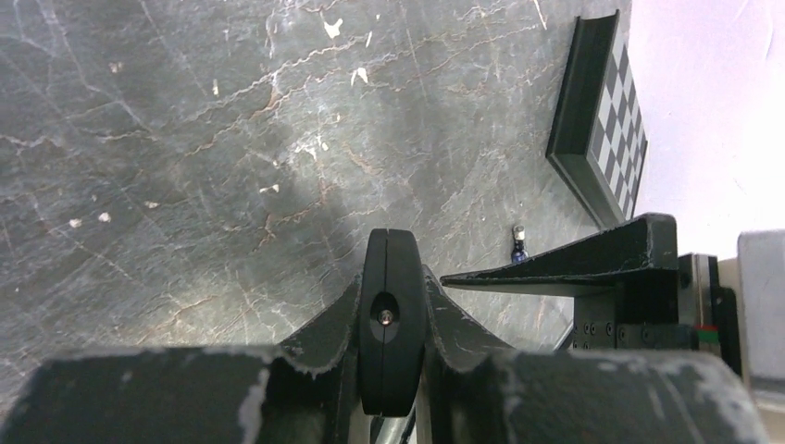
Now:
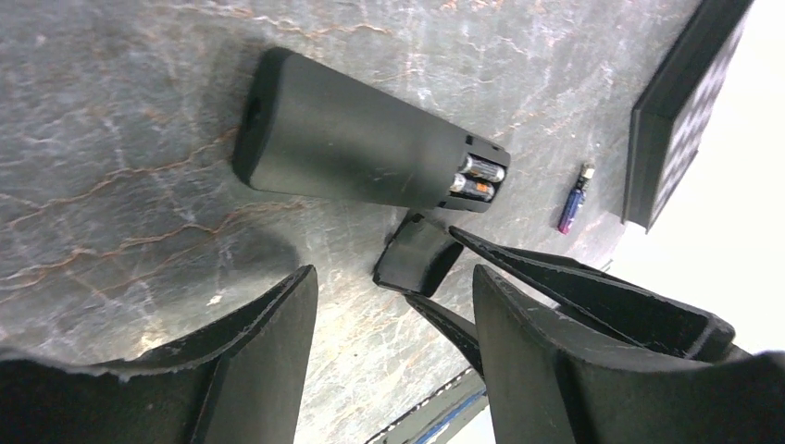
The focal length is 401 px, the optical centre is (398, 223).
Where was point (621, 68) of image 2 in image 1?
[508, 140]
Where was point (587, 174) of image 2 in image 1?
[520, 236]
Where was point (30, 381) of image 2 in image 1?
on the gripper
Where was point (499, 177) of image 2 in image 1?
hidden
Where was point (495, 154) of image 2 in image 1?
hidden
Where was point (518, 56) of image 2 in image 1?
[372, 215]
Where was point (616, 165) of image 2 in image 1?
[558, 201]
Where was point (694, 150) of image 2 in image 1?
[641, 144]
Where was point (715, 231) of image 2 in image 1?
[696, 209]
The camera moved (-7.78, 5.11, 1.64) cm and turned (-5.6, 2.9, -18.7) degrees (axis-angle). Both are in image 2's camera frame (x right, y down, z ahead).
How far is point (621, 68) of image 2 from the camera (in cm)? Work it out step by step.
Match in image 1: (508, 140)
Lens distortion: small
With the camera's turn undone = (508, 140) rotated by (5.6, -2.9, 18.7) degrees = (516, 137)
Shift in x = 516 - 621 = -105 px
Pixels from centre = 516 - 398 = 118 px
Depth = (focal length * move right - pixels from centre * move ahead) / shift = (401 * (-7.78) - 118 * 1.64) / (-105) = (-3119.78 - 193.52) / (-105) = -3313.3 / (-105) = 31.6 cm
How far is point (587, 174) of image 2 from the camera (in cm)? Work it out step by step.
Match in image 1: (520, 236)
Lens distortion: small
With the camera's turn undone = (520, 236) rotated by (5.6, -2.9, 18.7) degrees = (494, 232)
Shift in x = 494 - 587 = -93 px
Pixels from centre = 494 - 398 = 96 px
Depth = (focal length * move right - pixels from centre * move ahead) / shift = (401 * (-7.78) - 96 * 1.64) / (-93) = (-3119.78 - 157.44) / (-93) = -3277.22 / (-93) = 35.2 cm
